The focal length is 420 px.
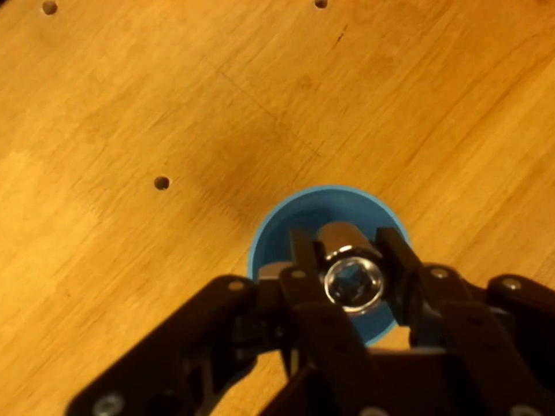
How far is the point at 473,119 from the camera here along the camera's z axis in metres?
0.282

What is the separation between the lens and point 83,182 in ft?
0.882

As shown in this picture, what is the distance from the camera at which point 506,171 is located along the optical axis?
0.282 m

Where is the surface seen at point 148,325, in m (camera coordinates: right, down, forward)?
(-0.082, 0.074, 0.268)

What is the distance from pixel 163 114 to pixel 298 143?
0.088m

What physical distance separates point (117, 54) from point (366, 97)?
16.4 cm

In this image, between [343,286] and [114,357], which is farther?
[114,357]

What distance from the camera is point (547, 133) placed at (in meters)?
0.284

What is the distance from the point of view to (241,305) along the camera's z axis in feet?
0.368

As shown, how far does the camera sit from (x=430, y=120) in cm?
28.1

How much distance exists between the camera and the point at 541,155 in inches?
11.15

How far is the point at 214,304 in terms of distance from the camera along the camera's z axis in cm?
11.0

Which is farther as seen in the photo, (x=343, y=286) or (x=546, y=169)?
(x=546, y=169)

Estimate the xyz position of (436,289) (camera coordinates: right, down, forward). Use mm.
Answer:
(44, 23, 119)

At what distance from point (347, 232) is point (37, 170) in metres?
0.208

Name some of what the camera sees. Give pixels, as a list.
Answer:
- ring (350,261)

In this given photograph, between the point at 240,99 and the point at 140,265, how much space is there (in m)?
0.124
